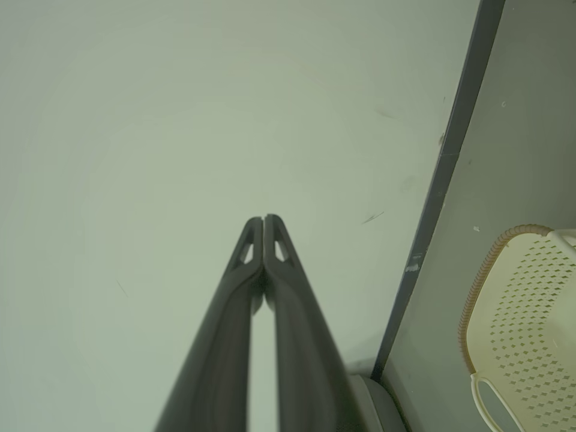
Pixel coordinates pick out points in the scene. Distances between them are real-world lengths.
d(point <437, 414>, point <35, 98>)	42.2in.
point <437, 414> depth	30.7in.
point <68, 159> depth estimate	17.8in.
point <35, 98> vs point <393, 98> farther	Point <393, 98>.
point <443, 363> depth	28.7in.
